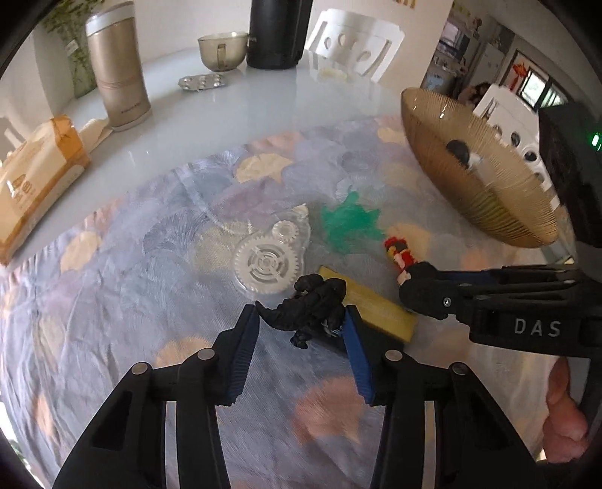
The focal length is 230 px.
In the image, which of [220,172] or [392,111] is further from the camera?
[392,111]

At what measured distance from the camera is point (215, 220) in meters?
0.168

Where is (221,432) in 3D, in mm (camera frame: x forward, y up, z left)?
(100, -107, 46)

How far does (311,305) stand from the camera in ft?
0.345

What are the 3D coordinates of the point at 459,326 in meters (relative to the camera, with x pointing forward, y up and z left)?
(0.151, -0.063, -0.135)

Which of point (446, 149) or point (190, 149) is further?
point (190, 149)

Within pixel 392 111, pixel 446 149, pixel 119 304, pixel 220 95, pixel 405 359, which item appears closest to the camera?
pixel 405 359

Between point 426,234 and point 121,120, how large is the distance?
1.326 ft

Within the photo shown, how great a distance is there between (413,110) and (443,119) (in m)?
0.085

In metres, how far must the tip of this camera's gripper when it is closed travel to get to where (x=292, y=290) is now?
0.019

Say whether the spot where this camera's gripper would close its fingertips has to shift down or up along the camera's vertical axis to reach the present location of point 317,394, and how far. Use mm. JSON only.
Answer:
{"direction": "down", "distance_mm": 52}

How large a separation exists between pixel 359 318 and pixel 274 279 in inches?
2.40

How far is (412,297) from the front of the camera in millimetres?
127

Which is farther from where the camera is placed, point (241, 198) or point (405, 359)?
point (241, 198)

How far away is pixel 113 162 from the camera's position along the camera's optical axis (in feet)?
0.630

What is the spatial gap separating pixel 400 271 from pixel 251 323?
122mm

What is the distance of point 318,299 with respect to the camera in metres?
0.107

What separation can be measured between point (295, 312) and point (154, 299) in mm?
99

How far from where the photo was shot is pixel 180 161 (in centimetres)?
19.8

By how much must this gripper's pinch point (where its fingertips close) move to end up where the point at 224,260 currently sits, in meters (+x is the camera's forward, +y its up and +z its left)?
(0.023, 0.028, 0.050)

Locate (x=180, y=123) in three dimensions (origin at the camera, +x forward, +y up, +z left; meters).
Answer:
(0.235, 0.164, 0.151)

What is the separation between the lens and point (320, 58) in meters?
0.453

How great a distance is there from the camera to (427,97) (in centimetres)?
23.5

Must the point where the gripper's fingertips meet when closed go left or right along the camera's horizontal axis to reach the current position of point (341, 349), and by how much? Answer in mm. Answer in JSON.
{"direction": "right", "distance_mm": 27}

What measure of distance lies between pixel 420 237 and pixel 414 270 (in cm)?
6.2

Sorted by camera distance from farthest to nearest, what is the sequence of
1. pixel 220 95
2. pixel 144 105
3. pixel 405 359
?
pixel 220 95 → pixel 144 105 → pixel 405 359

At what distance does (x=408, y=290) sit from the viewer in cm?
13.1
